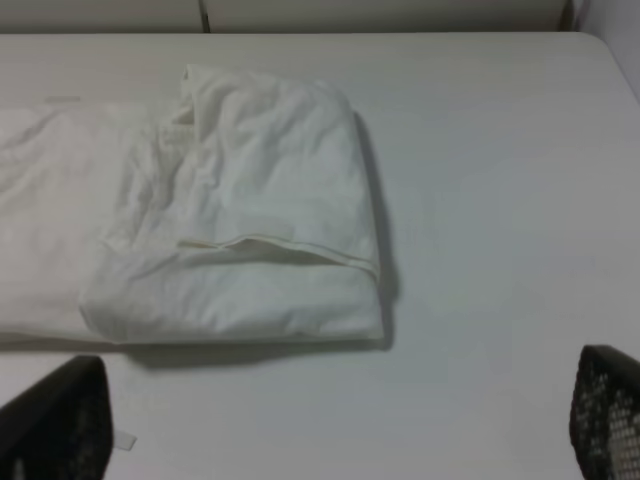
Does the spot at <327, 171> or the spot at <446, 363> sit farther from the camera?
the spot at <327, 171>
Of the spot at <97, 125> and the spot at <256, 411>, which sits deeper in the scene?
the spot at <97, 125>
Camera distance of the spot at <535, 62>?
24.6 inches
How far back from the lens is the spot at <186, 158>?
20.1 inches
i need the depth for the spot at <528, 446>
14.3 inches
